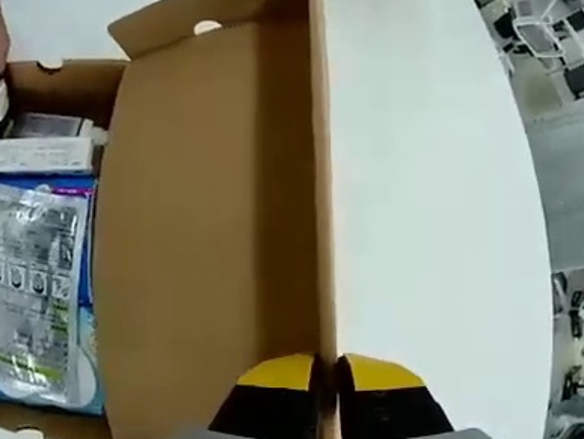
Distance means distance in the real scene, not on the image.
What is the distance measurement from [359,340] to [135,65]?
34.5 cm

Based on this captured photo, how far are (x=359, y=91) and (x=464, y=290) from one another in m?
0.319

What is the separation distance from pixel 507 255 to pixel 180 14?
1.887 ft

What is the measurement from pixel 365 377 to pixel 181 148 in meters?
0.149

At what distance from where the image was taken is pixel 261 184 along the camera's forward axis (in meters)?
0.157

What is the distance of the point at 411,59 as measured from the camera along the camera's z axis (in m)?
0.454

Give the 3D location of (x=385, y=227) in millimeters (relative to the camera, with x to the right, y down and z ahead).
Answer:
(112, 9, 372)

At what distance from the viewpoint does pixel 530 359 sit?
0.461 metres

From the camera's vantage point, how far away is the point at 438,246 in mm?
400

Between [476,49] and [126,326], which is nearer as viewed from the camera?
[126,326]

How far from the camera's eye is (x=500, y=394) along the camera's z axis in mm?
413

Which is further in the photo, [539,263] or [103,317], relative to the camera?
[539,263]

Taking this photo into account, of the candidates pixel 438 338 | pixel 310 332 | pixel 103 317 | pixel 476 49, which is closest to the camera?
pixel 310 332

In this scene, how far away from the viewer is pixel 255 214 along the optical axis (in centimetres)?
15.5

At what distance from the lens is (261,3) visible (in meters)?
0.169

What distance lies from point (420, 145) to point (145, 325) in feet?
1.334

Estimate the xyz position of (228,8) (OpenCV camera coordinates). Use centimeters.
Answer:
(-4.3, -13.6, 17.0)

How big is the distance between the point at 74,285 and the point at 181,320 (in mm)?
109

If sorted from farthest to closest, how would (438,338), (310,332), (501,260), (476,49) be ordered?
(476,49) > (501,260) > (438,338) > (310,332)

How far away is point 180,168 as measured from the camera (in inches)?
6.65

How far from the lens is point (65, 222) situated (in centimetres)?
19.5

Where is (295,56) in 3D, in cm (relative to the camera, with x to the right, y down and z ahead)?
(0.1, -9.5, 16.9)
